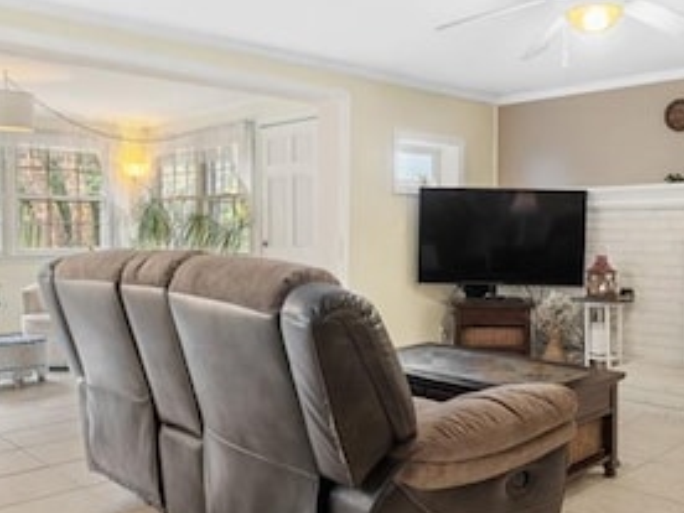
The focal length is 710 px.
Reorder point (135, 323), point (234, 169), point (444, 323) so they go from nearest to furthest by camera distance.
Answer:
point (135, 323) < point (444, 323) < point (234, 169)

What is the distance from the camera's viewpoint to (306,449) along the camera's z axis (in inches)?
78.4

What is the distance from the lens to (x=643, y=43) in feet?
13.7

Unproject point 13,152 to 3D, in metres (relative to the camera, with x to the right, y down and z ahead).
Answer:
(-3.17, -1.05, 7.72)

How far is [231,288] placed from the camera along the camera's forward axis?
2043mm

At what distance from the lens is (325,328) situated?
69.4 inches

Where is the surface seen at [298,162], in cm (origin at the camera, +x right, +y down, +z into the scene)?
(-32, -79, 603)

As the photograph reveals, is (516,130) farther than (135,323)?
Yes

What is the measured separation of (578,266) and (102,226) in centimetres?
531

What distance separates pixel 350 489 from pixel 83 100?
5993 mm

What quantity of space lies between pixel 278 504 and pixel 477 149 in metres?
4.56

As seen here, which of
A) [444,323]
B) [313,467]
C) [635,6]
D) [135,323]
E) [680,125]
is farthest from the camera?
[444,323]

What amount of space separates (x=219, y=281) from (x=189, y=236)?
5.41m

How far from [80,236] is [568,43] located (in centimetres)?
581

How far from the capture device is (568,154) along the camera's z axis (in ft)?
18.5

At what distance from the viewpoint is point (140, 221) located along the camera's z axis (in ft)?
26.3

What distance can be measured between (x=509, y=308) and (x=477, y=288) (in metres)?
0.37

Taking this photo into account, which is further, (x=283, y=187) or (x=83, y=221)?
(x=83, y=221)

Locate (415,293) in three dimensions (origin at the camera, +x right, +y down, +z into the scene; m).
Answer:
(0.62, 0.30, 5.75)

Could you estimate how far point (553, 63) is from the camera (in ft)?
15.9

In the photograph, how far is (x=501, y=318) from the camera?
5.45 m

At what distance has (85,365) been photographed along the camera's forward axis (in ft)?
10.6
